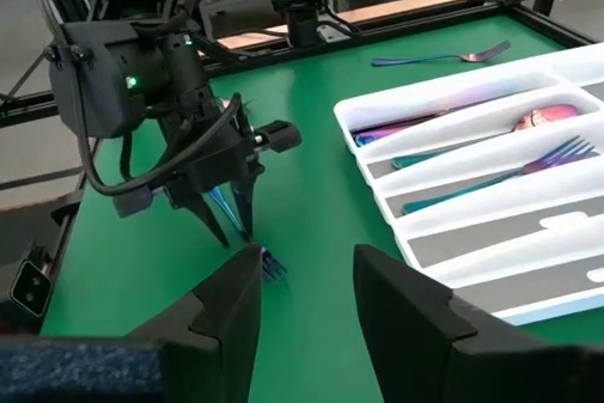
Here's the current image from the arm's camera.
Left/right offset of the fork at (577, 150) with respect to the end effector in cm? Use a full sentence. With respect to the gripper tips, the lateral displacement of the fork at (577, 150) is 30 cm right.
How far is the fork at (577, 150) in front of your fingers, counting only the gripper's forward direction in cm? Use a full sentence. For the fingertips to be even with the fork at (577, 150), the arm must advance 29 cm.
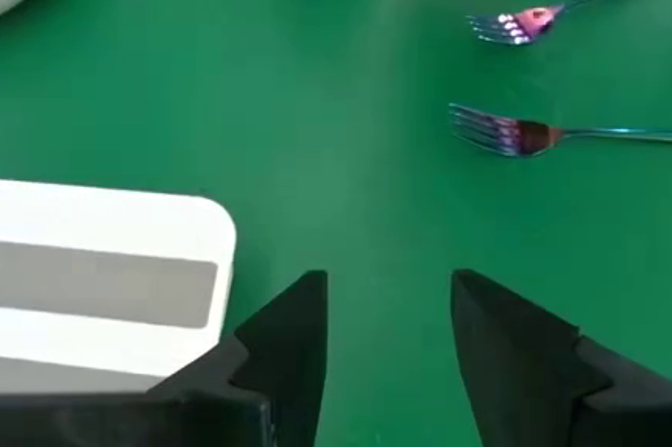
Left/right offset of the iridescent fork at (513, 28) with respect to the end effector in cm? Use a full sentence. With respect to the gripper tips, the lateral displacement of the iridescent fork at (513, 28) is 9 cm right.
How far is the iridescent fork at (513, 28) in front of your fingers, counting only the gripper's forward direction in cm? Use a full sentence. For the fingertips to be even with the iridescent fork at (513, 28), the arm must advance 25 cm.
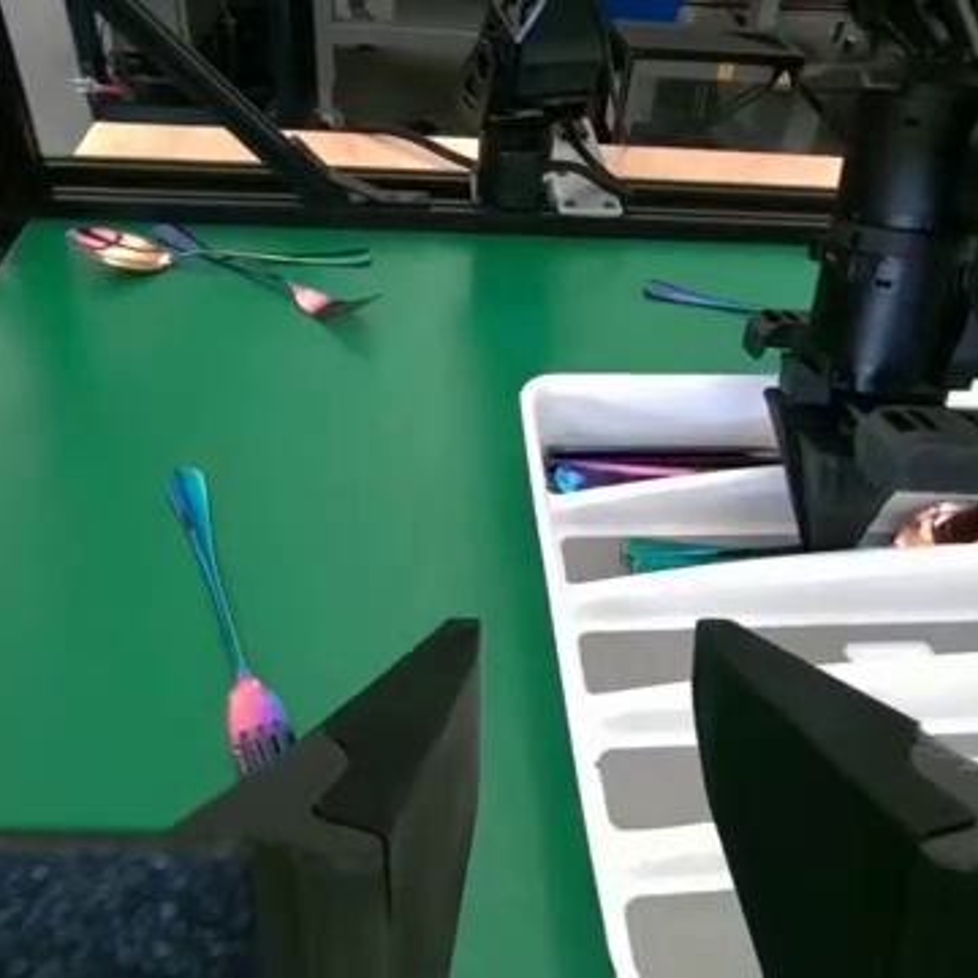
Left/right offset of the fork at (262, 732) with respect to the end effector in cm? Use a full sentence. With respect to the gripper tips, the lateral displacement of the fork at (262, 732) is 11 cm left.
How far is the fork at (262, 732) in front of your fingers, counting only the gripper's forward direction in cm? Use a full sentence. For the fingertips to be even with the fork at (262, 732), the arm must advance 19 cm.
